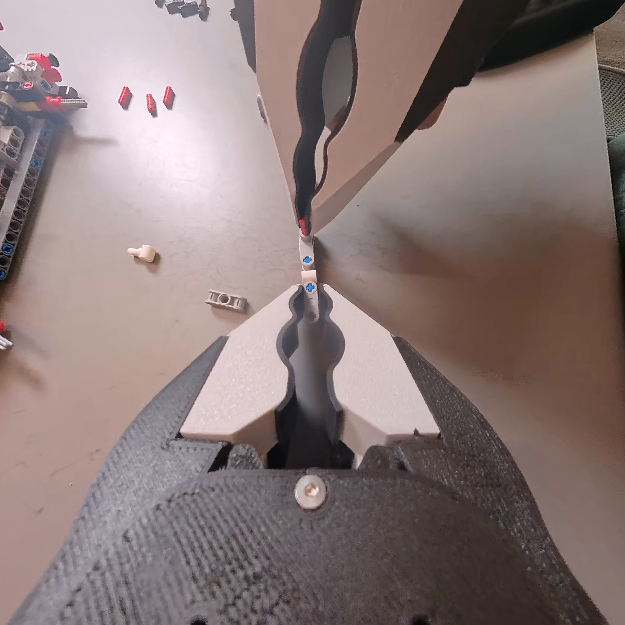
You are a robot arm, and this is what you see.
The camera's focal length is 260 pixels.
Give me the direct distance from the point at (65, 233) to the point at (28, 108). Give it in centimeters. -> 9 cm
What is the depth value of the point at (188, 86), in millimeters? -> 201 mm
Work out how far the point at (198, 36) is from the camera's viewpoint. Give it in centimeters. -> 21 cm
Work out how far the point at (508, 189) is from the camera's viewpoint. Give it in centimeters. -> 17 cm
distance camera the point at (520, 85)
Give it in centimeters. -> 19 cm
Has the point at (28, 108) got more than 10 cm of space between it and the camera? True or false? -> True
